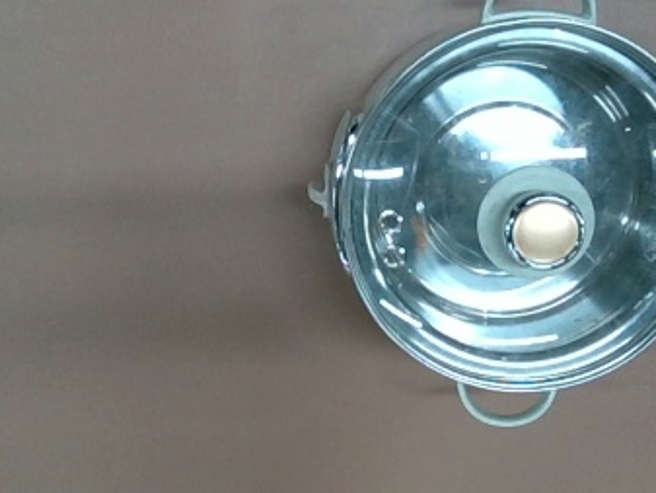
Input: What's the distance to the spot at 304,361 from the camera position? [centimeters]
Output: 64.8
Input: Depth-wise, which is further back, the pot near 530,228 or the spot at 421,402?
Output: spot at 421,402
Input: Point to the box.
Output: can't see any box
